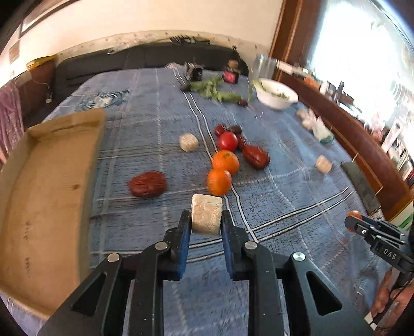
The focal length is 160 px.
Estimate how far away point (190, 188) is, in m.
0.189
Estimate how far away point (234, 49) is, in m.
1.072
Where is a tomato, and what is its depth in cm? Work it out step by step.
Location: (227, 141)
Endpoints: (217, 141), (238, 141)
Size in pixels = 238 − 217 = 21 px
Real size ≈ 3.1 cm
Depth = focal length × real size / size in pixels = 160 × 3.1 / 21 = 23.6 cm
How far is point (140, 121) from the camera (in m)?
0.270
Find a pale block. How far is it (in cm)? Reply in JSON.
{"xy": [206, 218], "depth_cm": 10.2}
